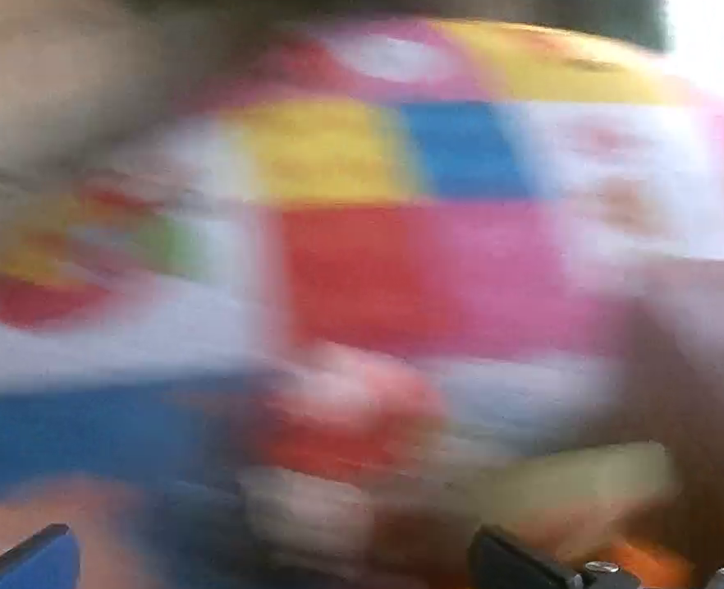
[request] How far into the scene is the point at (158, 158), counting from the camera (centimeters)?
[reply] 37.1 cm
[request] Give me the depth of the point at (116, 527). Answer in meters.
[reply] 0.196 m
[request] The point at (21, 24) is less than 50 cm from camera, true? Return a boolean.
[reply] false
